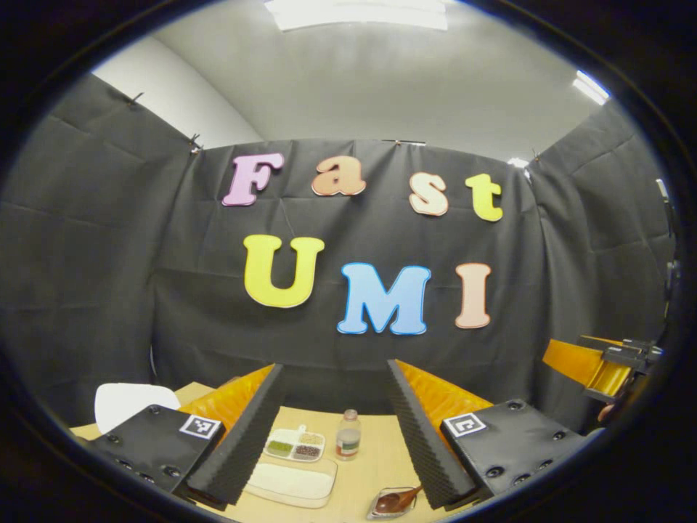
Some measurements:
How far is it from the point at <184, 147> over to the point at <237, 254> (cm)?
93.8 cm.
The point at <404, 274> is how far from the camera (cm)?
93.1 cm.
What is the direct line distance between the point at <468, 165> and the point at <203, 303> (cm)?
152.9 cm.
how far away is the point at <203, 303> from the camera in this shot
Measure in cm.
90.8 cm.
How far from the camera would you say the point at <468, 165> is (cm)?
99.7 cm.
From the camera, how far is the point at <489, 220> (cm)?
94.3 cm.
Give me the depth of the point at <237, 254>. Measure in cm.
96.3 cm.
